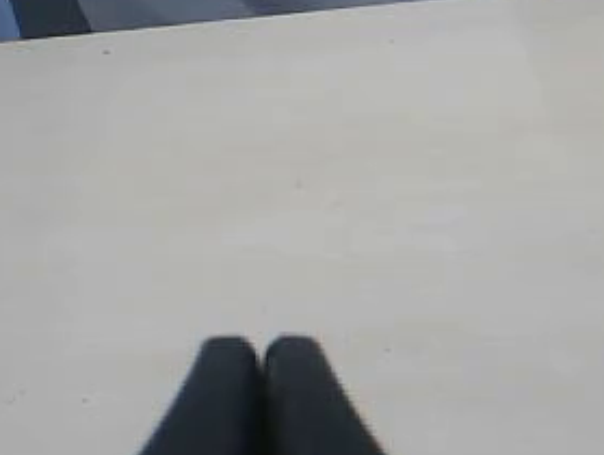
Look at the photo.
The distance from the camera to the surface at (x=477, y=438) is 37 centimeters.
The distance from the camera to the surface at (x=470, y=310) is 43 centimeters.
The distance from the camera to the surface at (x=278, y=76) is 62 centimeters.
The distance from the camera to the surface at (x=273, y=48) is 66 centimeters.
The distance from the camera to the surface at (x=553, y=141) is 52 centimeters.
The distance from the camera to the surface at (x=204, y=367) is 11 centimeters.
